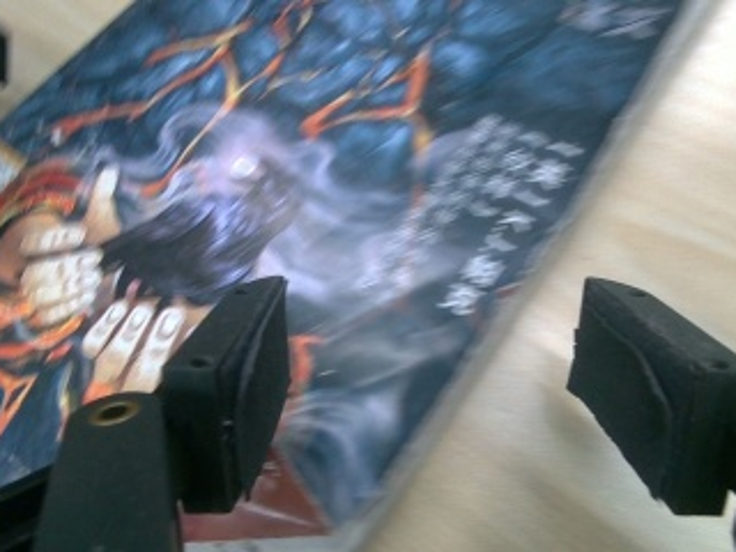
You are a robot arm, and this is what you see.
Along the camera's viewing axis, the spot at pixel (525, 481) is 111 mm out.
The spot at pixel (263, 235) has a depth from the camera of 140 mm.
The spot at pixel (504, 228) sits 129 mm from the camera.
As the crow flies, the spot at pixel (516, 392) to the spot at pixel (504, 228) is 42 mm.
